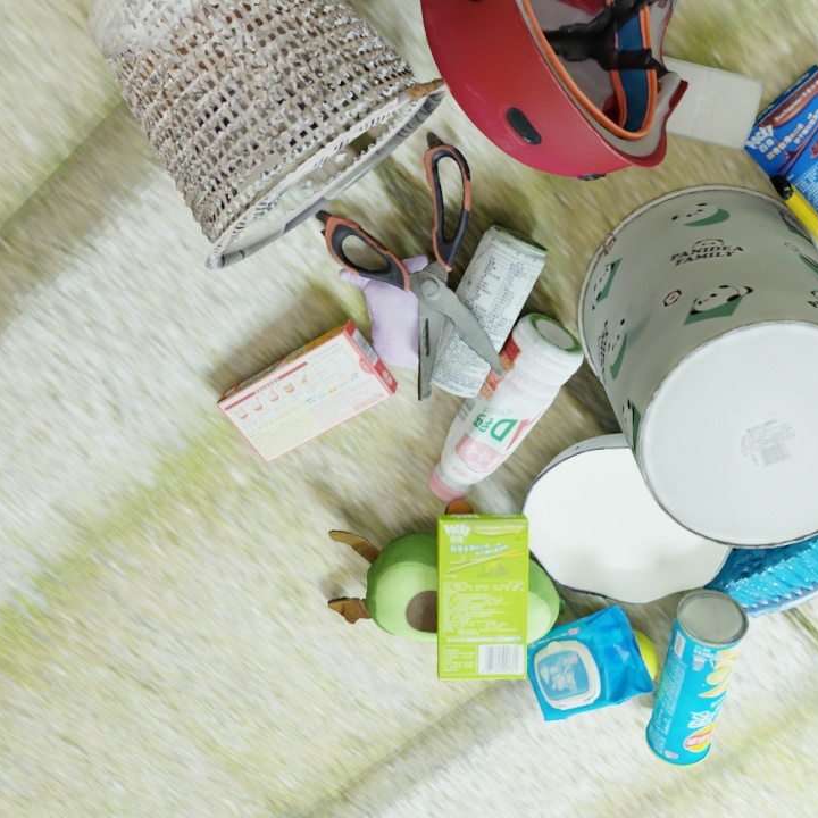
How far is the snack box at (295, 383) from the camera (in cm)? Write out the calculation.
Endpoints: (238, 431), (376, 354)
Physical size ≈ 14.6 cm
Size in the image = √((376 − 238)² + (431 − 354)²) = 158 px
Focal length ≈ 1040 px
Depth = focal length × physical size / size in the image = 1040 × 14.6 / 158 = 96.1 cm
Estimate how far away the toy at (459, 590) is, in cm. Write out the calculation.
Endpoints: (328, 602), (562, 602)
Physical size ≈ 23.3 cm
Size in the image = 562 − 328 = 234 px
Depth = focal length × physical size / size in the image = 1040 × 23.3 / 234 = 103.6 cm
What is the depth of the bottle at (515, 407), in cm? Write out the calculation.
Endpoints: (560, 324), (442, 500)
Physical size ≈ 19.6 cm
Size in the image = √((560 − 442)² + (500 − 324)²) = 212 px
Depth = focal length × physical size / size in the image = 1040 × 19.6 / 212 = 96.2 cm
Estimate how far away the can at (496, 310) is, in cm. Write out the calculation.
Endpoints: (521, 237), (444, 391)
Physical size ≈ 15.0 cm
Size in the image = √((521 − 444)² + (391 − 237)²) = 172 px
Depth = focal length × physical size / size in the image = 1040 × 15.0 / 172 = 90.7 cm
